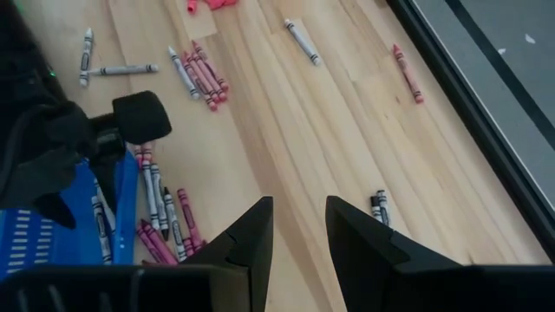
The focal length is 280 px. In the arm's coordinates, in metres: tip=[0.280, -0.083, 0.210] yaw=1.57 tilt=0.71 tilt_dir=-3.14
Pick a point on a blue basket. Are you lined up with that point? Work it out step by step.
Blue basket: pixel (37, 243)
Spot straight below the gripper: (286, 241)
Offset right in the image ≈ -0.264 m
Offset up in the image ≈ -0.003 m
Image right, in the arm's axes = (cos(yaw), sin(yaw)) = (cos(1.57), sin(1.57)) = (0.001, 1.000)
Image up, in the arm's axes = (-sin(yaw), cos(yaw)) = (-1.000, 0.001)
Move = offset right · image right + offset up · image up = -0.264 · (0.001, 1.000) + (-0.003) · (-1.000, 0.001) = (0.003, -0.264) m
New position = tip + move = (0.280, -0.083) + (0.003, -0.264) = (0.283, -0.347) m
Distance to move = √(0.003² + (-0.264)²) = 0.264 m
Lined up (within 0.02 m)? 0.264 ≥ 0.02, so no
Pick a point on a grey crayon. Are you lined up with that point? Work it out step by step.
Grey crayon: pixel (305, 46)
Spot straight below the gripper: (286, 241)
Offset right in the image ≈ 0.031 m
Offset up in the image ≈ 0.260 m
Image right, in the arm's axes = (cos(yaw), sin(yaw)) = (cos(1.57), sin(1.57)) = (0.001, 1.000)
Image up, in the arm's axes = (-sin(yaw), cos(yaw)) = (-1.000, 0.001)
Move = offset right · image right + offset up · image up = 0.031 · (0.001, 1.000) + 0.260 · (-1.000, 0.001) = (-0.260, 0.031) m
New position = tip + move = (0.280, -0.083) + (-0.260, 0.031) = (0.020, -0.052) m
Distance to move = √((-0.260)² + 0.031²) = 0.262 m
Lined up (within 0.02 m)? 0.262 ≥ 0.02, so no
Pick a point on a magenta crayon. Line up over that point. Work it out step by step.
Magenta crayon: pixel (151, 232)
Spot straight below the gripper: (286, 241)
Offset right in the image ≈ -0.150 m
Offset up in the image ≈ 0.009 m
Image right, in the arm's axes = (cos(yaw), sin(yaw)) = (cos(1.57), sin(1.57)) = (0.001, 1.000)
Image up, in the arm's axes = (-sin(yaw), cos(yaw)) = (-1.000, 0.001)
Move = offset right · image right + offset up · image up = -0.150 · (0.001, 1.000) + 0.009 · (-1.000, 0.001) = (-0.009, -0.150) m
New position = tip + move = (0.280, -0.083) + (-0.009, -0.150) = (0.271, -0.233) m
Distance to move = √((-0.009)² + (-0.150)²) = 0.150 m
Lined up before the move (within 0.02 m)? 0.150 ≥ 0.02, so no
